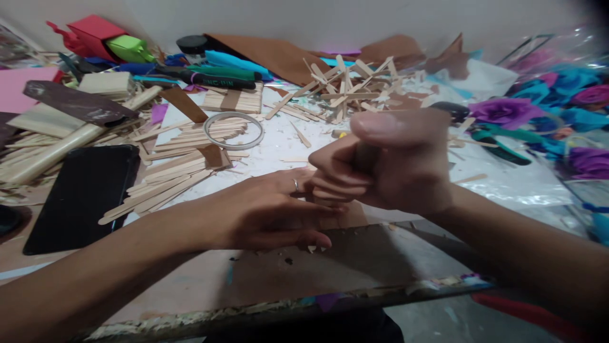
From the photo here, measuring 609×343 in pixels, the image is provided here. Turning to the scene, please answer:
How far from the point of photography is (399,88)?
0.291 metres

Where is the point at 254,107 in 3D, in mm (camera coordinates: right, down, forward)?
(-73, -148, 254)

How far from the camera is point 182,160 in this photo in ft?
0.658

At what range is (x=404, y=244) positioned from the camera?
0.180 metres

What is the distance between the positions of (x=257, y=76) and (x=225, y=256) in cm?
36.7

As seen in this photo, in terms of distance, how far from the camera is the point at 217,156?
19.7cm

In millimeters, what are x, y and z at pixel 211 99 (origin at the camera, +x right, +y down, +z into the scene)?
(-144, -163, 251)

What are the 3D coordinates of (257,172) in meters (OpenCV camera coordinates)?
(-0.056, -0.002, 0.211)

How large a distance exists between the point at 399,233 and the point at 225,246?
194 mm

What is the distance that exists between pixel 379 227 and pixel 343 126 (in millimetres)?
215

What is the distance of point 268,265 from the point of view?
0.528 ft

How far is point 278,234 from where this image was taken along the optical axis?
0.132 m

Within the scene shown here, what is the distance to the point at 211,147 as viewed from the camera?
0.637 ft

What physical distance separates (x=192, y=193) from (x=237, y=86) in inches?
9.47

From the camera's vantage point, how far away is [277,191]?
0.140 metres

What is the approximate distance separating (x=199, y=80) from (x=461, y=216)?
1.309 ft

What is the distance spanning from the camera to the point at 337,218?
0.560 ft
